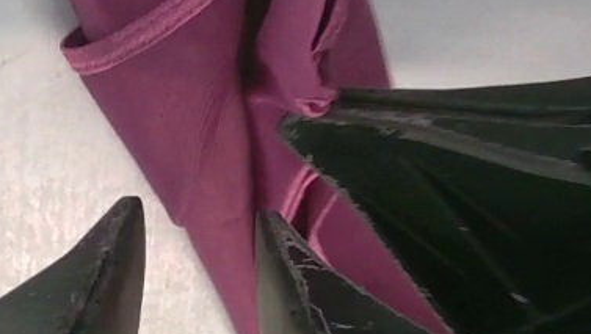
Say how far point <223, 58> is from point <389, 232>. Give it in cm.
6.5 cm.

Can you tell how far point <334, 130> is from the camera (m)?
0.178 m.

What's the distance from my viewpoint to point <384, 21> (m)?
0.238 m.

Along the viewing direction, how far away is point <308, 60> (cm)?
16.8 cm.

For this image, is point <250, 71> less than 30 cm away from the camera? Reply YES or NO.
YES.

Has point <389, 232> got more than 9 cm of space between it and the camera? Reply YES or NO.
YES.

